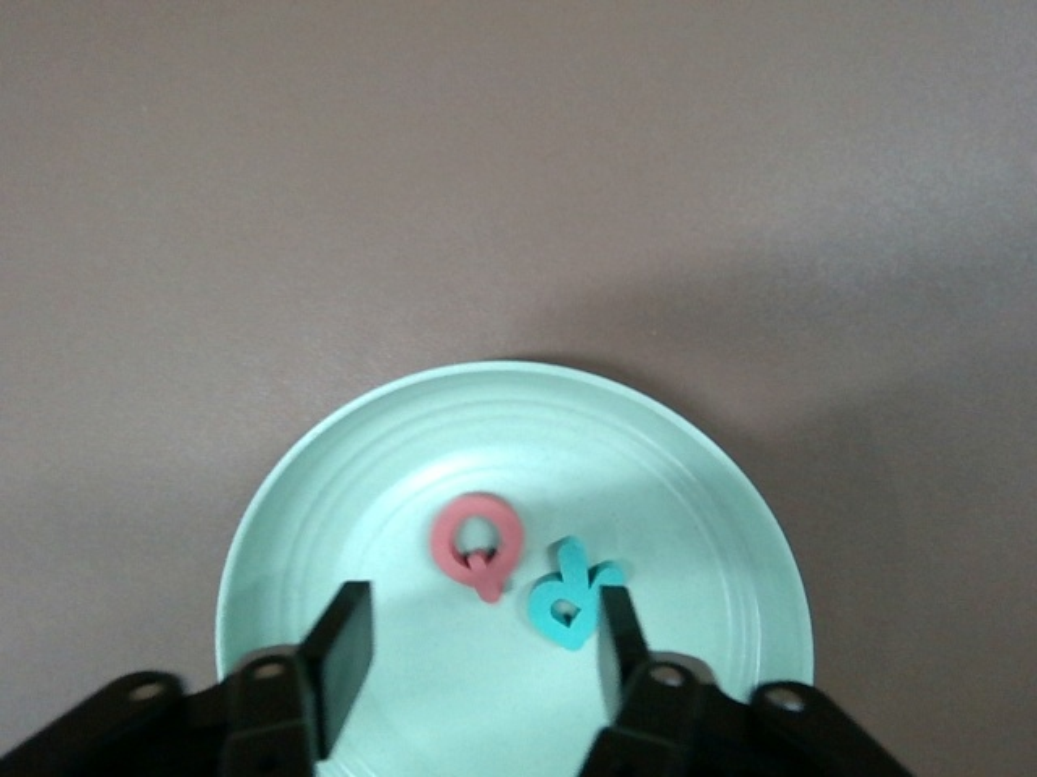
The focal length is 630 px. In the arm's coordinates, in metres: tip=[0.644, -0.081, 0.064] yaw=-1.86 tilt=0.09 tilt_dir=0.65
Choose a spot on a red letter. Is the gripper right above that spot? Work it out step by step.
Red letter: pixel (480, 544)
Going straight down, the gripper lands at: (507, 564)
Gap right in the picture: about -0.010 m
Gap up in the picture: about 0.005 m
Picture right, in the arm's axes = (cos(yaw), sin(yaw)) = (cos(-1.86), sin(-1.86)) = (-0.285, -0.958)
Picture up, in the arm's axes = (-sin(yaw), cos(yaw)) = (0.958, -0.285)
Move = gap right * picture right + gap up * picture up = -0.010 * (-0.285, -0.958) + 0.005 * (0.958, -0.285) = (0.008, 0.008) m
New position = tip + move = (0.644, -0.081) + (0.008, 0.008) = (0.652, -0.073) m
Length of the move = sqrt(0.008^2 + 0.008^2) = 0.011 m
Lined up (within 0.02 m)? 0.011 < 0.02, so yes
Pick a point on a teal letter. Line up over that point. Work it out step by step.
Teal letter: pixel (569, 599)
Going straight down, the gripper lands at: (507, 564)
Gap right in the picture: about 0.021 m
Gap up in the picture: about -0.012 m
Picture right, in the arm's axes = (cos(yaw), sin(yaw)) = (cos(-1.86), sin(-1.86)) = (-0.285, -0.958)
Picture up, in the arm's axes = (-sin(yaw), cos(yaw)) = (0.958, -0.285)
Move = gap right * picture right + gap up * picture up = 0.021 * (-0.285, -0.958) + (-0.012) * (0.958, -0.285) = (-0.017, -0.017) m
New position = tip + move = (0.644, -0.081) + (-0.017, -0.017) = (0.627, -0.098) m
Length of the move = sqrt((-0.017)^2 + (-0.017)^2) = 0.024 m
Already lined up (within 0.02 m)? 0.024 >= 0.02, so no
